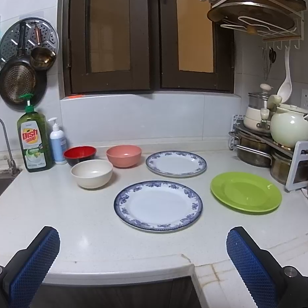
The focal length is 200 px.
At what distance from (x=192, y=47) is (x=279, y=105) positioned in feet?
1.422

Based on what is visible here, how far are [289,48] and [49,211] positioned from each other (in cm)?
86.8

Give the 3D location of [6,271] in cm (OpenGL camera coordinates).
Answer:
(-5.9, -4.7, -5.6)

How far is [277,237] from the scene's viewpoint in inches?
13.75

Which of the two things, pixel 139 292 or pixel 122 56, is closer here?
pixel 139 292

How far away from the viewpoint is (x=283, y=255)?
29.8 centimetres

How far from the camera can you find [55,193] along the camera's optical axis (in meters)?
0.511

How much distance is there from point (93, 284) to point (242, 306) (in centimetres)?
24.9

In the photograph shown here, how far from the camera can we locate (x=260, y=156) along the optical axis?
667mm

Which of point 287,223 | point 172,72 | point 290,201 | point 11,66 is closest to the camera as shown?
point 287,223

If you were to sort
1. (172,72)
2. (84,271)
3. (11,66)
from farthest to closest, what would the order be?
1. (172,72)
2. (11,66)
3. (84,271)

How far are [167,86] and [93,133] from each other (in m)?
0.343

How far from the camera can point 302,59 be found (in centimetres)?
48.4

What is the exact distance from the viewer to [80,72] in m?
0.700

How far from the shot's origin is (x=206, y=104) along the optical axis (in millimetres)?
776

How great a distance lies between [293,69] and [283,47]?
0.084 metres

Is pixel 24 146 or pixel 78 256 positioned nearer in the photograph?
pixel 78 256

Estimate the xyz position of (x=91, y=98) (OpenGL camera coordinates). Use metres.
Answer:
(-0.223, 0.203, -0.698)

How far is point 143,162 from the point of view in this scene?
713mm

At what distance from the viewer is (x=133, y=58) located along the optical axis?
652 millimetres

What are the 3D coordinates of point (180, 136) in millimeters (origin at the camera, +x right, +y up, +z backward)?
(108, 70, -806)

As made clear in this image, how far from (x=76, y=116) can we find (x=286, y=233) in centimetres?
75.0

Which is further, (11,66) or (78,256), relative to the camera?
(11,66)
